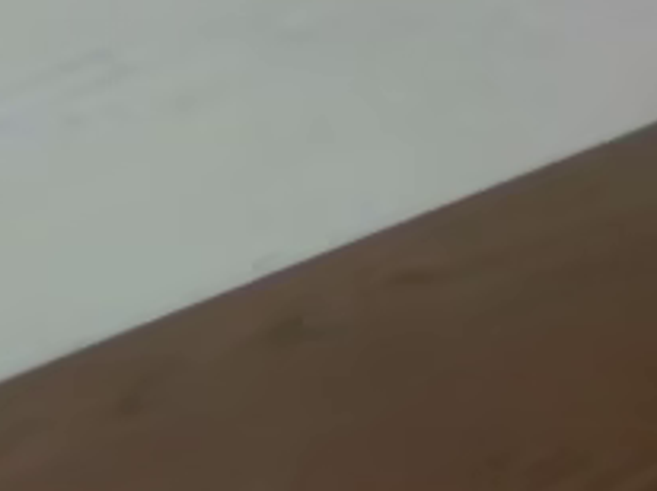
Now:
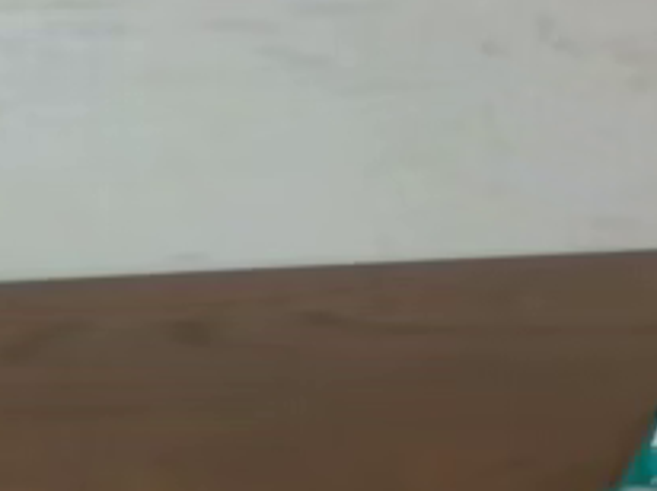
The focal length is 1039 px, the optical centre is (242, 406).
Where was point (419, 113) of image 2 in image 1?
[439, 44]
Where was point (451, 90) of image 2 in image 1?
[463, 11]
